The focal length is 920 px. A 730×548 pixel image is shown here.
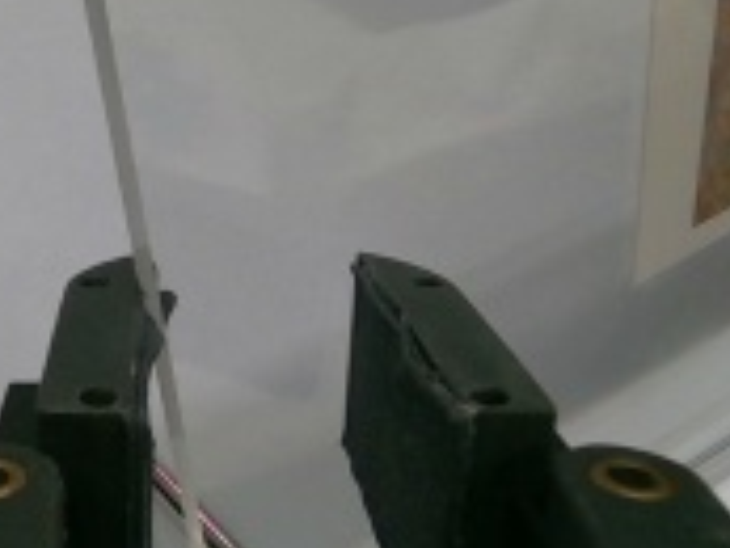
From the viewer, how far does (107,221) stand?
0.681ft

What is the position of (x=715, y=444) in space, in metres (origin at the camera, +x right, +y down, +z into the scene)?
(0.071, 0.036, 0.213)

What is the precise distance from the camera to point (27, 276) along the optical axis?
7.57 inches

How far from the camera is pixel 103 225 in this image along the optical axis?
207 mm

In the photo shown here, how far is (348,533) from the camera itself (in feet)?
0.576

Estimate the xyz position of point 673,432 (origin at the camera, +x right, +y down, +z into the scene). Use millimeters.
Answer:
(63, 34, 213)

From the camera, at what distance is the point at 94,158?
0.220 metres

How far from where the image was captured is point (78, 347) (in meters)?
0.088

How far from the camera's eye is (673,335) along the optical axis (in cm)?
23.2

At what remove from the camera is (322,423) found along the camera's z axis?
191 mm

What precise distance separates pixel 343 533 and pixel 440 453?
95mm

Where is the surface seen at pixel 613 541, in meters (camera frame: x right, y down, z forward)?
(0.017, 0.019, 0.071)

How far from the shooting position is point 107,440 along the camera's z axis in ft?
0.253
